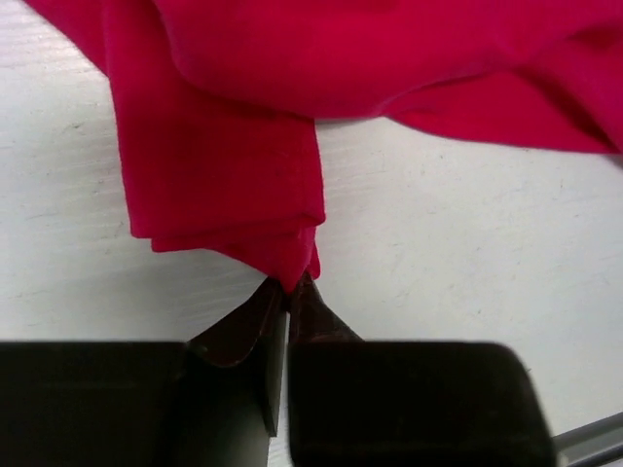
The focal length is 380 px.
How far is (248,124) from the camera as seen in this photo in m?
0.12

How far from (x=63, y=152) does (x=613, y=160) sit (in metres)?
0.23

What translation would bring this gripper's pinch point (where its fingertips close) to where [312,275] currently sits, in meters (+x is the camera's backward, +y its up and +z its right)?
(-0.002, 0.002, 0.009)

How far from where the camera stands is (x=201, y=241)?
12.8cm

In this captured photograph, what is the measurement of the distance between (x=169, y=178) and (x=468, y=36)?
10.3 cm

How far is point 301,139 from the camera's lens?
0.12 meters

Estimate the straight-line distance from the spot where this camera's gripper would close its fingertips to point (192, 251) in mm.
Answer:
39

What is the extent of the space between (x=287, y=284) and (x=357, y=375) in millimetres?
94

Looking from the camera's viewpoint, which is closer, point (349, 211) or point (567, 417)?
point (349, 211)

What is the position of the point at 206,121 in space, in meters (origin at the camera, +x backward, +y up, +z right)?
(-0.116, 0.035, -0.030)

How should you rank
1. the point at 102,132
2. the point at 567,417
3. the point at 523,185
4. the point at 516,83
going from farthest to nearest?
the point at 567,417 → the point at 523,185 → the point at 516,83 → the point at 102,132

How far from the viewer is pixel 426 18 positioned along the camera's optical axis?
0.369 ft

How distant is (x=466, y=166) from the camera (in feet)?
0.51

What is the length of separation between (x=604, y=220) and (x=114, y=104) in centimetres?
22.2

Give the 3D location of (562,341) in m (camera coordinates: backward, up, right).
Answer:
(-0.216, -0.059, 0.147)

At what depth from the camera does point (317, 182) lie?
13.1cm

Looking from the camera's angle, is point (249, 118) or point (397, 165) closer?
point (249, 118)

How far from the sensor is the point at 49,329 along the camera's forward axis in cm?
13.4

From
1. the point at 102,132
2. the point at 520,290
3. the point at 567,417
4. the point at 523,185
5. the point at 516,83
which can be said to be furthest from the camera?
the point at 567,417

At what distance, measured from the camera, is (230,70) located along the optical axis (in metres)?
0.10

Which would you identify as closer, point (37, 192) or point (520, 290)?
point (37, 192)

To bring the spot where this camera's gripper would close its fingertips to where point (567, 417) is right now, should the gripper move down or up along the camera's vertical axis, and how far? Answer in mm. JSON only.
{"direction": "down", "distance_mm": 102}

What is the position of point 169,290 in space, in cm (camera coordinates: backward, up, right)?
(-14.1, -2.0, -5.0)

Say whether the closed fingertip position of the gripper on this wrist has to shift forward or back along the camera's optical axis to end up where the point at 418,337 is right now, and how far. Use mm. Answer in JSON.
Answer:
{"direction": "forward", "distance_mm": 33}

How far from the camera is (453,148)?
151 millimetres

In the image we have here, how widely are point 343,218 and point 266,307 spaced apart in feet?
0.19
